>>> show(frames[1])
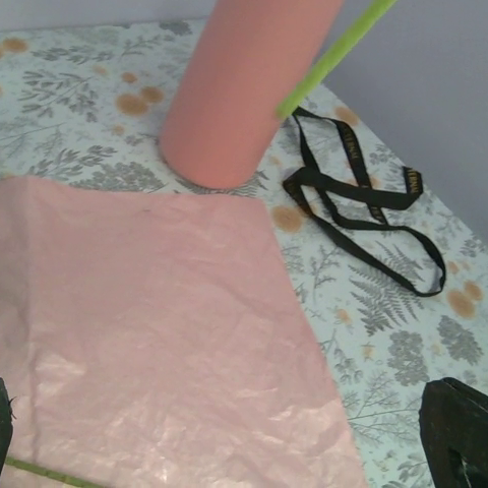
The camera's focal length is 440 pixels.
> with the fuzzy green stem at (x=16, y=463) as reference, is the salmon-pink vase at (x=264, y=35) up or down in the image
up
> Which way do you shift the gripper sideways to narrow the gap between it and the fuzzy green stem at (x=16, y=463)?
left
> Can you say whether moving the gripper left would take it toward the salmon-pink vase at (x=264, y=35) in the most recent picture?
No
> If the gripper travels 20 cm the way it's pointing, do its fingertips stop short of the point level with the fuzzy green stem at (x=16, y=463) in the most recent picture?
No
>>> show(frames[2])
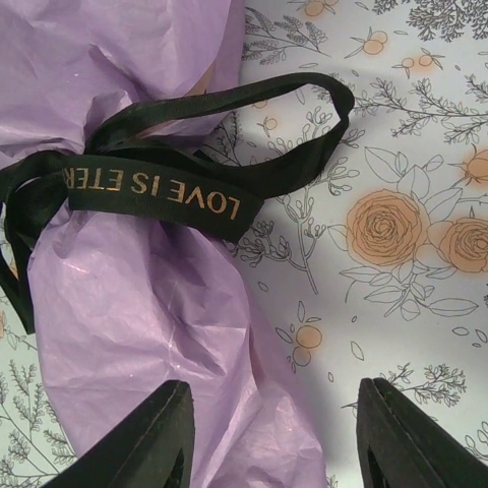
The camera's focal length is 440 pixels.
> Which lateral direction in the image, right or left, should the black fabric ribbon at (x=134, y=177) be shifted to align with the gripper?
right
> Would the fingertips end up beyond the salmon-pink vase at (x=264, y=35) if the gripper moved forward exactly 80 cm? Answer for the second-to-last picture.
Yes
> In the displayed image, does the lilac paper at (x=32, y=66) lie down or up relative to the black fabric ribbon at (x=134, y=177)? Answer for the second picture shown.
up
